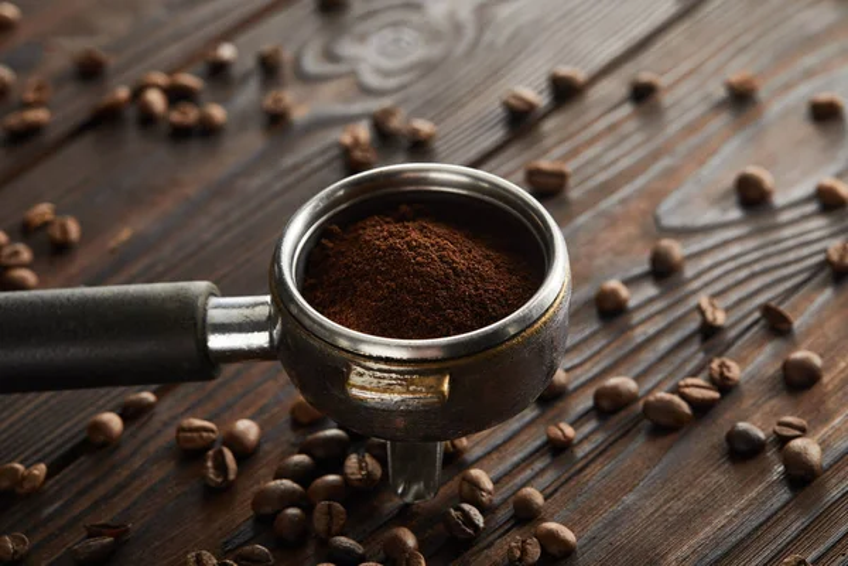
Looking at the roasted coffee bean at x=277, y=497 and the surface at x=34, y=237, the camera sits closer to the roasted coffee bean at x=277, y=497.
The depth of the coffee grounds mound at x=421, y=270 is 43.9 cm.
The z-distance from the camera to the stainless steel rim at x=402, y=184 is 46.0 cm.
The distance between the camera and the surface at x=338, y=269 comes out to 44.6 cm.
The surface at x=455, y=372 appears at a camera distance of 41.6 cm.
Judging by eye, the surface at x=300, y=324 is 42.5 cm from the camera.
